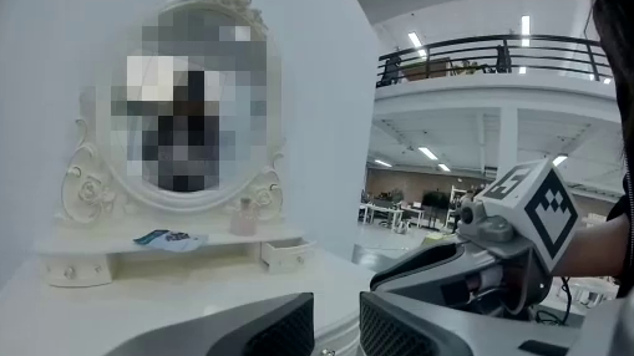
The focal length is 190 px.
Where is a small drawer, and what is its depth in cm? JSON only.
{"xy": [284, 257], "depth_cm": 49.4}
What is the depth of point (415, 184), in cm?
546.8
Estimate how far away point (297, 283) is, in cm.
46.2
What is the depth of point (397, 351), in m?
0.072
